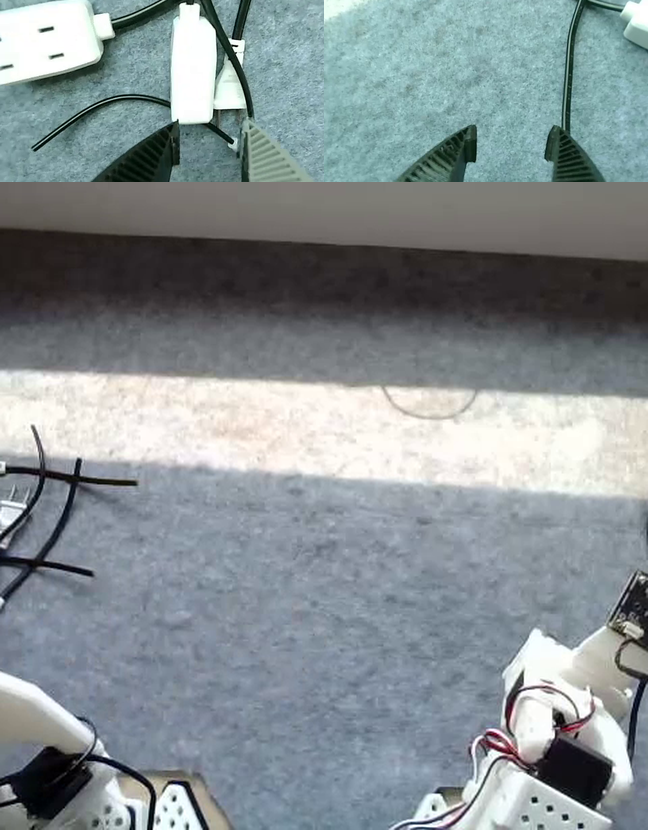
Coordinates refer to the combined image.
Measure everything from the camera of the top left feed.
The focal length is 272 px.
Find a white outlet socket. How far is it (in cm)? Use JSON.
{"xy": [45, 39], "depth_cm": 11.6}
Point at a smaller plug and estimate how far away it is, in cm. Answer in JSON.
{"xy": [231, 81], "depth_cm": 15.1}
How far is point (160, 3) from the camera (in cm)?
13.3
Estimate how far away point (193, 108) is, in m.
0.140
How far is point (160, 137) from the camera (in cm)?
12.0
